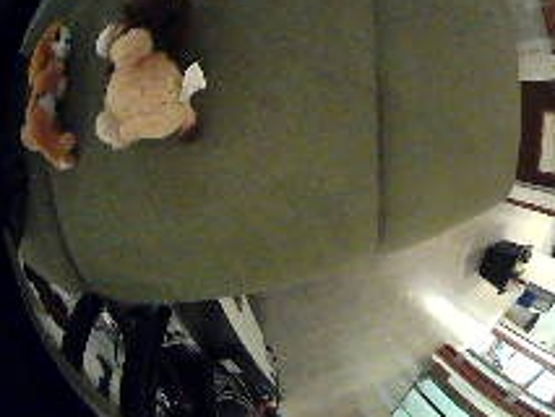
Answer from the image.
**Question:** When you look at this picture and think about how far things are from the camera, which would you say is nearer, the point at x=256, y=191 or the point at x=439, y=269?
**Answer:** point at x=256, y=191

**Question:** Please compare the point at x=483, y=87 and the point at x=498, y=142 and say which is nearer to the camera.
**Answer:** point at x=483, y=87

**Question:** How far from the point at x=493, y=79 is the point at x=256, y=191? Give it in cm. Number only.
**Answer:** 56.5

